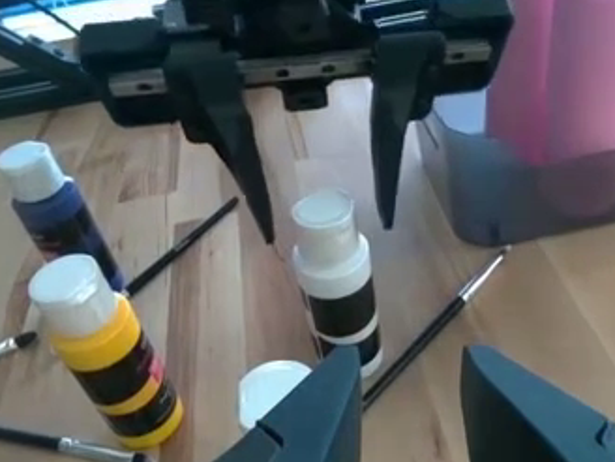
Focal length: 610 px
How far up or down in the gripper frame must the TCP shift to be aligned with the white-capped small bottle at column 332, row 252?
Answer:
For the arm to point straight at the white-capped small bottle at column 332, row 252, its up/down shift in the gripper's frame is 2.7 cm down.
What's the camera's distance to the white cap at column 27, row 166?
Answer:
The camera is 30.3 cm from the white cap at column 27, row 166.
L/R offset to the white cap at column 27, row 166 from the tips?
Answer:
It's 18.0 cm left.
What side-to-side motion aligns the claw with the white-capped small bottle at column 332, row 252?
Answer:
2.3 cm left to line up with the white-capped small bottle at column 332, row 252.
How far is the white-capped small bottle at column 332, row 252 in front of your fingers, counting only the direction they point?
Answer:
It's 13.7 cm.
